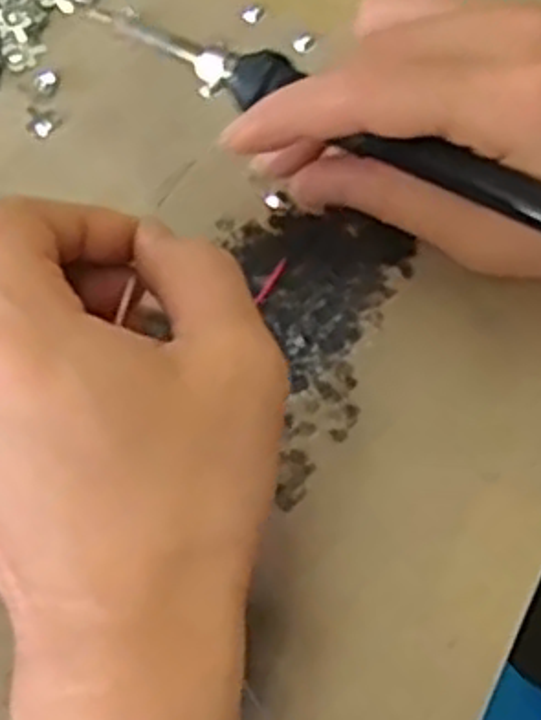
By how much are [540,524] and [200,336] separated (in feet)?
0.443

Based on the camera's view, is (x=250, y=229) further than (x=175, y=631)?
Yes

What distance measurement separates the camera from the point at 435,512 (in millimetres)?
325

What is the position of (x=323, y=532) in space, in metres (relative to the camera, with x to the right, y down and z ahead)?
(0.017, 0.053, 0.327)

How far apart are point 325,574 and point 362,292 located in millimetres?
94

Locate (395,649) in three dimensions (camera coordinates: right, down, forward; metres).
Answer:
(0.038, 0.085, 0.315)

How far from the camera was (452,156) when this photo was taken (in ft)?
0.956

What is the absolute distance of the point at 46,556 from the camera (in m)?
0.247

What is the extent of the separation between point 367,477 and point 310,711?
0.070 metres

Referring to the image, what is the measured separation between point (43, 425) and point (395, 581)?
0.434ft

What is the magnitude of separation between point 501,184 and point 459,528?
108mm

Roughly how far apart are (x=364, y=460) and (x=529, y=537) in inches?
2.22

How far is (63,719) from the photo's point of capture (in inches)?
9.58

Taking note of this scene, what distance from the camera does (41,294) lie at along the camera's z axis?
245mm

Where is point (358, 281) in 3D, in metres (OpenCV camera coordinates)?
(0.031, -0.027, 0.352)

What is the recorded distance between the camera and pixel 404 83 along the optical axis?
0.950 feet

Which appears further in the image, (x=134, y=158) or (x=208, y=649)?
(x=134, y=158)

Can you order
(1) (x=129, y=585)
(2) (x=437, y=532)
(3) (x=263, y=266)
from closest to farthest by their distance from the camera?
(1) (x=129, y=585) < (2) (x=437, y=532) < (3) (x=263, y=266)

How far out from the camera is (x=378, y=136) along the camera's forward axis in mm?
293

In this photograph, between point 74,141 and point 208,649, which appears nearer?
point 208,649

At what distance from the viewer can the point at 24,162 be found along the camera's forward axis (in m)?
0.378

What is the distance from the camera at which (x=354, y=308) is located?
34.9cm

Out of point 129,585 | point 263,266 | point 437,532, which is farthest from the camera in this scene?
point 263,266
